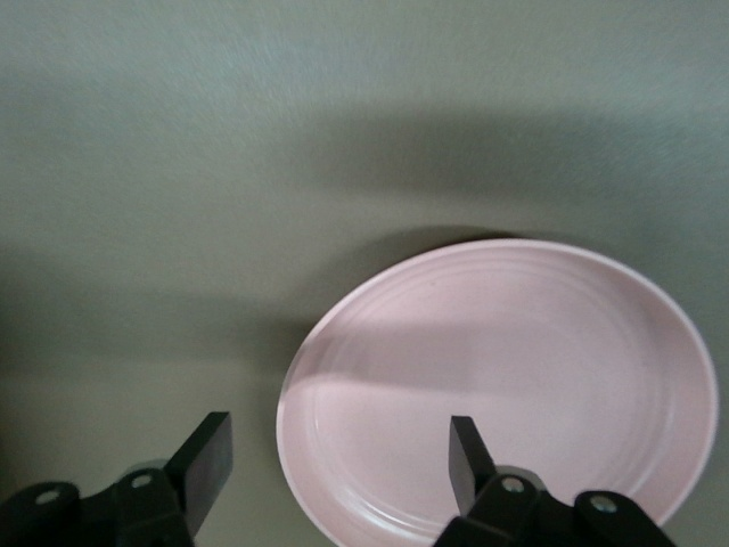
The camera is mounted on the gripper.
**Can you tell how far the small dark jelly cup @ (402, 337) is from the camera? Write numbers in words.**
No small dark jelly cup visible

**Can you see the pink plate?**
Yes

